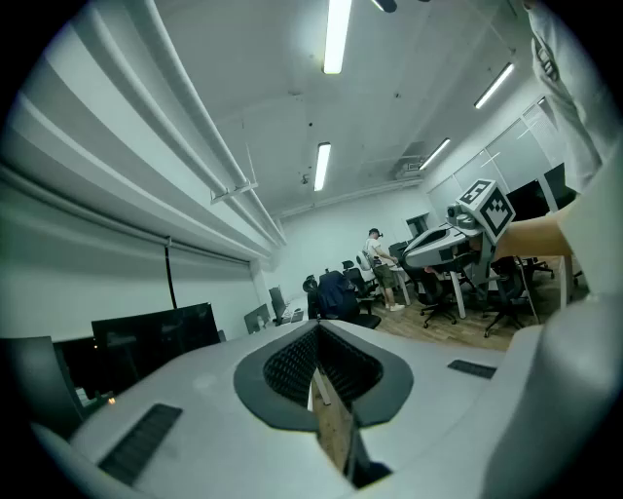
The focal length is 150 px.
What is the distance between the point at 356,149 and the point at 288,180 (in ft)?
5.67

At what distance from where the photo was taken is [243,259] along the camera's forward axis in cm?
240.4

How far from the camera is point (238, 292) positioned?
188.6 cm

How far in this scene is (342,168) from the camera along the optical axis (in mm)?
3396

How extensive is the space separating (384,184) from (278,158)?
10.247 ft

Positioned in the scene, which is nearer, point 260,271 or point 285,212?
point 260,271

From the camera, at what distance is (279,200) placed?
3723 mm

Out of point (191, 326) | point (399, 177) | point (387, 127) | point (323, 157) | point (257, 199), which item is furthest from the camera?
point (399, 177)

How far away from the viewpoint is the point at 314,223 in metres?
3.83

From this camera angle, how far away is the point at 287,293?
3429 mm

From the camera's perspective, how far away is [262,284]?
8.395 ft

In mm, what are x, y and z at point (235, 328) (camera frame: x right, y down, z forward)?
(-888, 909, 1435)

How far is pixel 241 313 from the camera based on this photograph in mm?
1737

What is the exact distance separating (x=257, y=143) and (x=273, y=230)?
1.46 meters

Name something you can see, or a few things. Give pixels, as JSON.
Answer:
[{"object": "person", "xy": [379, 260]}]

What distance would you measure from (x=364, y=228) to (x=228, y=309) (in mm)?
3588

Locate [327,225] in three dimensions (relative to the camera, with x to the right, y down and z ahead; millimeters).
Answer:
(374, -616, 3833)

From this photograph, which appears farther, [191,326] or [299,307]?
[299,307]
